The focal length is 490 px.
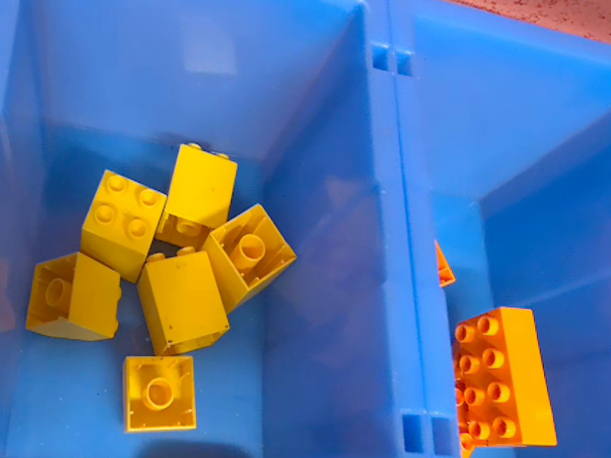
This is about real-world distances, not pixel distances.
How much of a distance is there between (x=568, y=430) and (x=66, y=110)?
11.96 inches

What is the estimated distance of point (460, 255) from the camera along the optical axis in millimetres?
347

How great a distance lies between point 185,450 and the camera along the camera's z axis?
22.6 cm

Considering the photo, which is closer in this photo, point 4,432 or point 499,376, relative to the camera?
point 4,432

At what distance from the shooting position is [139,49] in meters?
0.23

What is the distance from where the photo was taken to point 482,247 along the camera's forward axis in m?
0.36

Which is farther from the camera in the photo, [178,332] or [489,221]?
[489,221]

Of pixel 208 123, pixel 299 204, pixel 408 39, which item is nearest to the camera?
pixel 408 39

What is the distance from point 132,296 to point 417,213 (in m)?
0.14

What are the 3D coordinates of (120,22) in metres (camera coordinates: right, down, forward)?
(-0.081, -0.083, 0.215)

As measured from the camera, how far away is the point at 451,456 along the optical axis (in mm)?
162

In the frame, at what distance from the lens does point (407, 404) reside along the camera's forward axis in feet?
0.54

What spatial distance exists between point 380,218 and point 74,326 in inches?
5.32

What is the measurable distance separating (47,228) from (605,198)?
11.21 inches

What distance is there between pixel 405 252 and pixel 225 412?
0.395 feet

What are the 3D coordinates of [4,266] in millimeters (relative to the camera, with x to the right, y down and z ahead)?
(-109, 12, 159)

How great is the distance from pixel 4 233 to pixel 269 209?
0.16 meters

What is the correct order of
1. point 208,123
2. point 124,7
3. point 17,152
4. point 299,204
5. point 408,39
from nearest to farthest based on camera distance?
point 17,152 < point 124,7 < point 408,39 < point 299,204 < point 208,123

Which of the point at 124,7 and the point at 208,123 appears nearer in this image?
the point at 124,7

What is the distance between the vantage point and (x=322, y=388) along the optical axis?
20.2cm

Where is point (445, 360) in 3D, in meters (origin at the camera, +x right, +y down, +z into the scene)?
(0.044, 0.041, 0.175)

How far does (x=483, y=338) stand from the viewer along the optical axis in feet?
0.93

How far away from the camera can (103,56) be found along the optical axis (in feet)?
0.75
